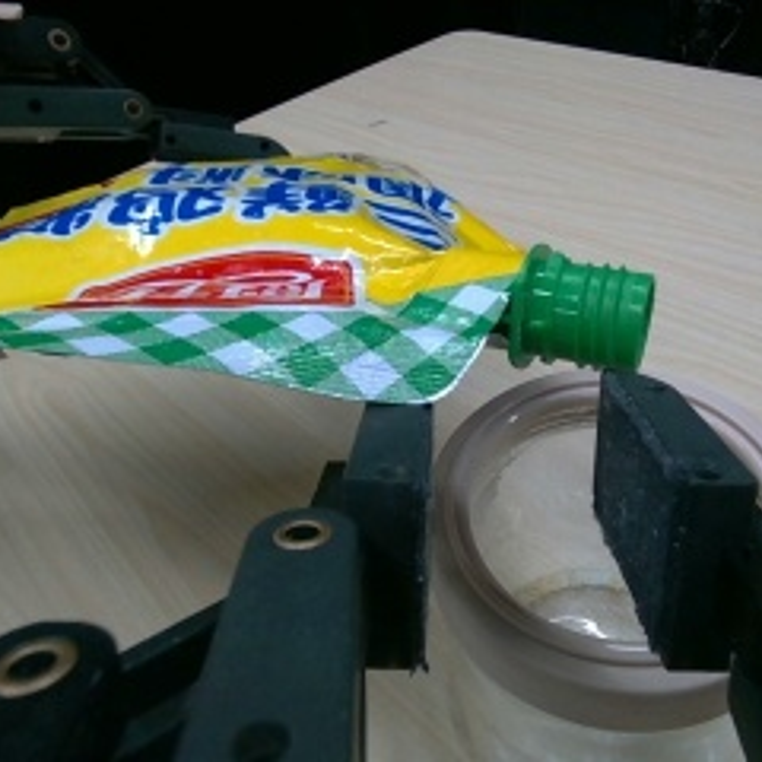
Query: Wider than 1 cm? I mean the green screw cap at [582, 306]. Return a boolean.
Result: true
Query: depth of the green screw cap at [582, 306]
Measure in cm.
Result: 10.3
